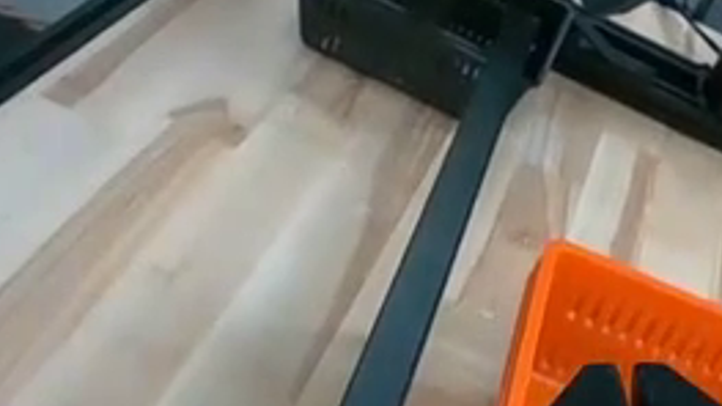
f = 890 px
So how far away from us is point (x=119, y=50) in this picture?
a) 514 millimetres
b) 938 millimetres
a
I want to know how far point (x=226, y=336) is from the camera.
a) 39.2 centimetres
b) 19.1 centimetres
a
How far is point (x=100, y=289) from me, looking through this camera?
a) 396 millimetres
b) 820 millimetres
a
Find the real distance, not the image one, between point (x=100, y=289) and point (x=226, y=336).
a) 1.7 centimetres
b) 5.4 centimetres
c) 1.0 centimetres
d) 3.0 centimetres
b
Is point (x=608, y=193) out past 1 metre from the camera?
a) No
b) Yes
a
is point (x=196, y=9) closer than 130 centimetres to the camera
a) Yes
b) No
a
